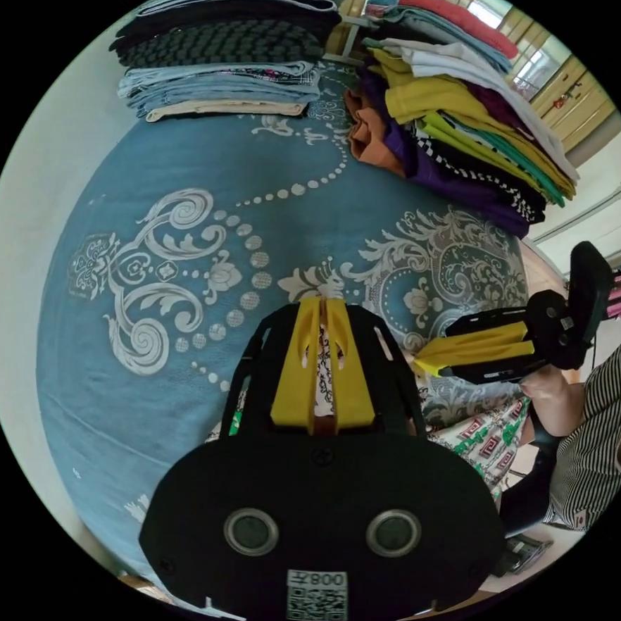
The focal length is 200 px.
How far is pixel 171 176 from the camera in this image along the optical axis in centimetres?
19.7

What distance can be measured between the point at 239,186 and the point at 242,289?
133mm

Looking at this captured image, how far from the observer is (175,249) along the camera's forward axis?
18.4 centimetres

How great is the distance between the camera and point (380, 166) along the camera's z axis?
0.715 feet

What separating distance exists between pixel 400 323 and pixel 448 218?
0.192 metres

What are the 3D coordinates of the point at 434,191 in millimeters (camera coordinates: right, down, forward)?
(194, -189, 238)

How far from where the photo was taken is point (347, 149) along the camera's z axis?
233mm

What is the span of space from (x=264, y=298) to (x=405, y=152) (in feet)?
0.810

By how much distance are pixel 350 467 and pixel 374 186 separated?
11.23 inches

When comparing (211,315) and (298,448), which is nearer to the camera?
(298,448)

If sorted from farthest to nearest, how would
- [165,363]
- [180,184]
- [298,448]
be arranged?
[180,184] → [165,363] → [298,448]

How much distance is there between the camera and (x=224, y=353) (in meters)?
0.174

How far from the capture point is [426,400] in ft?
0.611

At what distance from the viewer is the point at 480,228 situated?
0.240 m

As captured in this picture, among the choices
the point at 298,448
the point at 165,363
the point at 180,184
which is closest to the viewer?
the point at 298,448

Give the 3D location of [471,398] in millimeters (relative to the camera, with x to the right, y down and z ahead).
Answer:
(214, 121, 193)

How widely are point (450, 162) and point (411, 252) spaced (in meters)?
0.157

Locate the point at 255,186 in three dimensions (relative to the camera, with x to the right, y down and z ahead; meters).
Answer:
(-0.069, -0.150, 0.207)

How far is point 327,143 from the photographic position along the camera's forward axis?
0.232 meters

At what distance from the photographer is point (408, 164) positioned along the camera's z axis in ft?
0.618

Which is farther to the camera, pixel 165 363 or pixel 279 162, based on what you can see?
pixel 279 162

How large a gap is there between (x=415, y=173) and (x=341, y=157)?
107mm

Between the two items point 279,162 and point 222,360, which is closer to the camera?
point 222,360
